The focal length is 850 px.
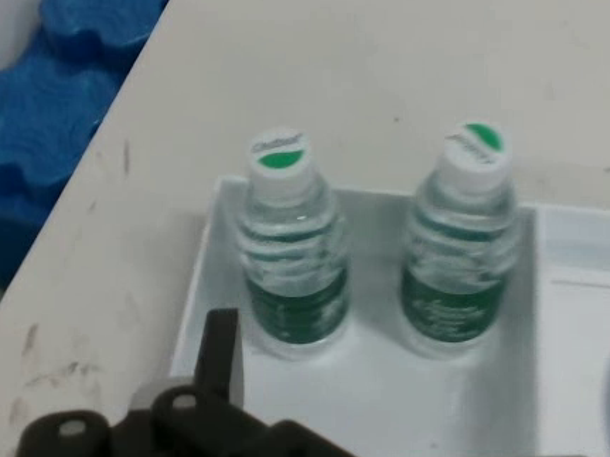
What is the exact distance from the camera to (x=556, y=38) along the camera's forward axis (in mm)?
684

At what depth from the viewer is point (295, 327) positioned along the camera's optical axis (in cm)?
48.6

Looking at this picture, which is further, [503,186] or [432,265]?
[432,265]

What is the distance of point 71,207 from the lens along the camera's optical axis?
24.08 inches

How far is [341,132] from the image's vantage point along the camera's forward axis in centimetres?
64.0

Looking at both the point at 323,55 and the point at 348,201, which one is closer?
the point at 348,201

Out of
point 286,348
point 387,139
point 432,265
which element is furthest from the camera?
point 387,139

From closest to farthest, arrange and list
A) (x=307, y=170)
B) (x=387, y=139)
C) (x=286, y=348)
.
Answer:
(x=307, y=170) → (x=286, y=348) → (x=387, y=139)

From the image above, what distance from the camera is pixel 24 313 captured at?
56.7 cm

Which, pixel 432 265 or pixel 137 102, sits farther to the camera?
pixel 137 102

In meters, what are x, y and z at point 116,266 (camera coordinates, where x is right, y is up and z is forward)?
(-0.129, -0.026, 0.584)

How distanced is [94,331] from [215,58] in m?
0.25

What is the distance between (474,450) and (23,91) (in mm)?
464

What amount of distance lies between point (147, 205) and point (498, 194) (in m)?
0.29

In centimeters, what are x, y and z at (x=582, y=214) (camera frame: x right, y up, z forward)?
(15.9, 0.8, 49.8)

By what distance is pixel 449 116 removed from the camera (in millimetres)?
644

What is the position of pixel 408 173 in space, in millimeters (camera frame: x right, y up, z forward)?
(74, 40, 616)

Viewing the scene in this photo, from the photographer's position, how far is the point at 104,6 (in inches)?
30.05

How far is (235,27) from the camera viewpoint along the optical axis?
2.311ft

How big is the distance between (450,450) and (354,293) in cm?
11.7

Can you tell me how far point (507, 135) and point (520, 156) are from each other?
0.068 ft

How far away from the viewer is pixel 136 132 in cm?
64.7

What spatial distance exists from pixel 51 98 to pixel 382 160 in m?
0.28
